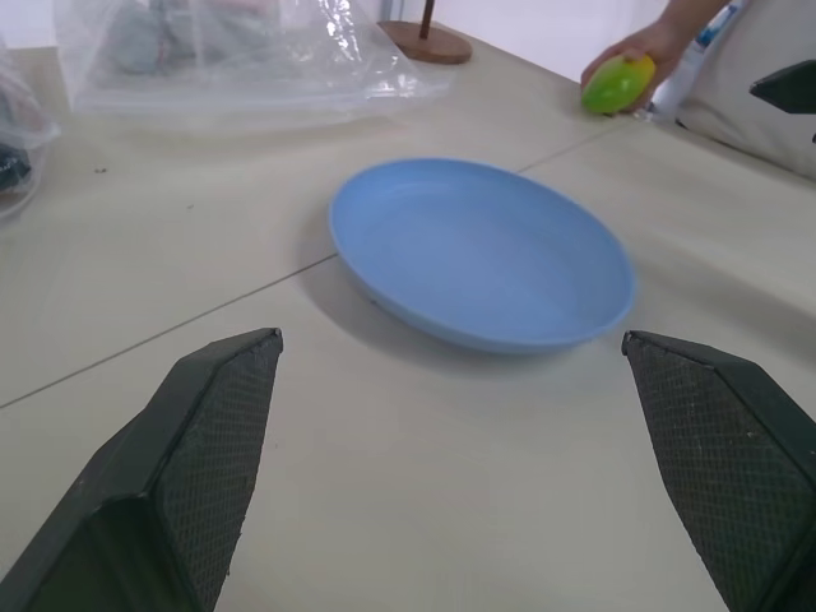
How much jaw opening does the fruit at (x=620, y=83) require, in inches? About 2.2 in.
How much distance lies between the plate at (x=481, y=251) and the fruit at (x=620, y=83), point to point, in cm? About 40.5 cm apart.
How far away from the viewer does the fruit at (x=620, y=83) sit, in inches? It's roughly 23.4 in from the lens.
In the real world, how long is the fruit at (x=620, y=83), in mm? It comes to about 97 mm.
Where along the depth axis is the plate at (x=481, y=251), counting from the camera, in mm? Looks like 331 mm.
